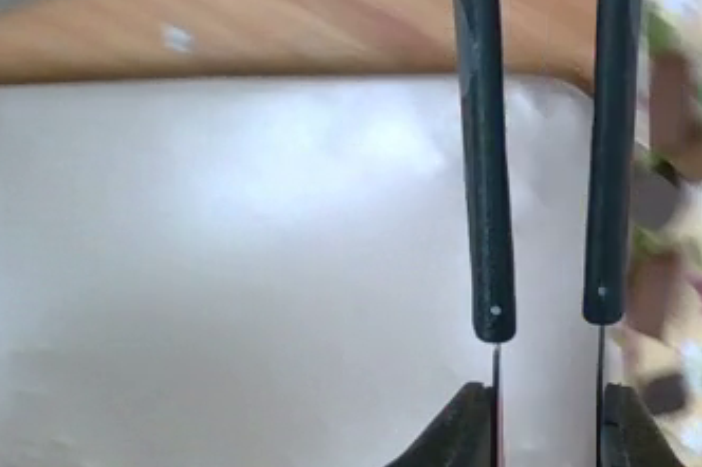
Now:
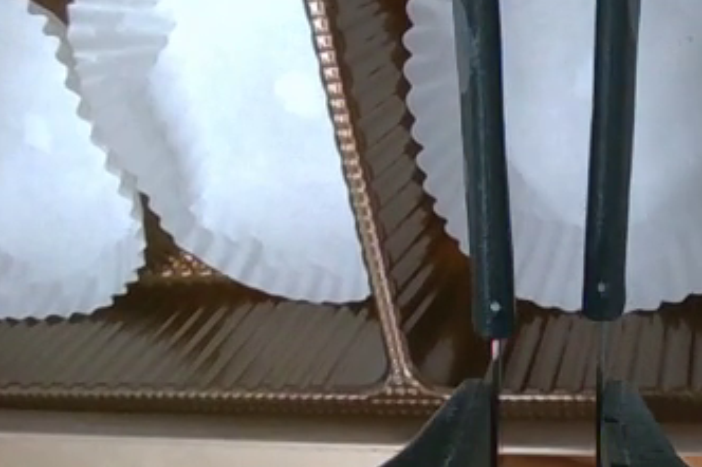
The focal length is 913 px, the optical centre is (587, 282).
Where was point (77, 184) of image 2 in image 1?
out of view
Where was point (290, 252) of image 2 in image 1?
out of view
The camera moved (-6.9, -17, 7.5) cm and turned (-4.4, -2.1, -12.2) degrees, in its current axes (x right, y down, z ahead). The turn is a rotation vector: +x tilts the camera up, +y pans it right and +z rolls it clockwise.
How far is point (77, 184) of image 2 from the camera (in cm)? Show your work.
Match in image 1: out of view, so can't triangulate
Estimated depth ≈ 23.3 cm
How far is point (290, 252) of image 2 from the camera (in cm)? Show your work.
Match in image 1: out of view, so can't triangulate
Estimated depth ≈ 22.6 cm
